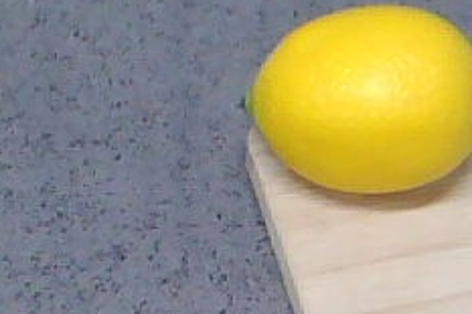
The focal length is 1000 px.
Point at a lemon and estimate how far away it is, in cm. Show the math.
Pixel: (373, 100)
Opposite edges: (330, 15), (416, 186)
Size in the image = sqrt((416 - 330)^2 + (186 - 15)^2) = 191 px
Real size ≈ 6.7 cm
Depth = focal length * real size / size in the image = 1000 * 6.7 / 191 = 35.1 cm
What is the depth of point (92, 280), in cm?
37.2
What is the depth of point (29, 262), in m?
0.377
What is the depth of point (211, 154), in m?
0.416
